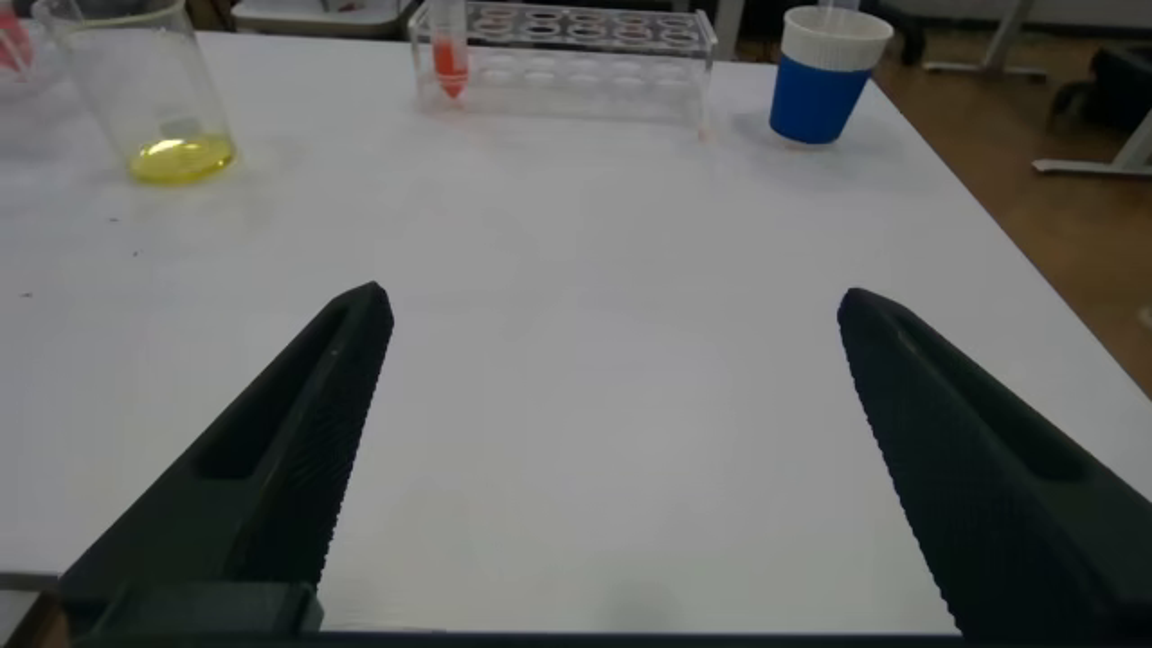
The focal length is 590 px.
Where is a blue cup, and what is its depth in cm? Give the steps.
Pixel: (834, 42)
Opposite edges: (779, 69), (864, 82)
Span in the image = √((864 - 779)² + (82 - 69)²) = 86 px
Real span ≈ 6.3 cm
Depth = focal length · real span / span in the image = 590 · 6.3 / 86 = 43.2 cm
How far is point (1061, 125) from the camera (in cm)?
229.7
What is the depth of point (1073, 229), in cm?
174.4
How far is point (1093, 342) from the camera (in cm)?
33.0
